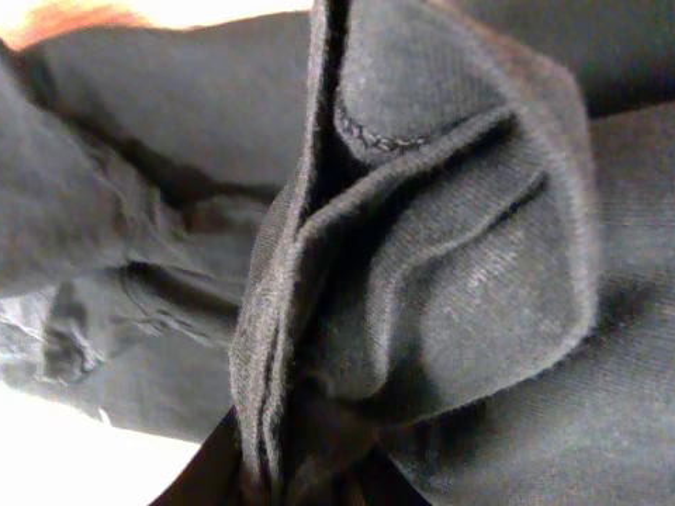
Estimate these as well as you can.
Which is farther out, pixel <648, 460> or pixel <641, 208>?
Pixel <648, 460>
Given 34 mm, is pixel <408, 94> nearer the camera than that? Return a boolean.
False
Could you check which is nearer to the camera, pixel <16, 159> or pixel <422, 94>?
Pixel <422, 94>
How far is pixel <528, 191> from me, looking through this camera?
77 mm
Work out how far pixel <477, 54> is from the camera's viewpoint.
69 mm
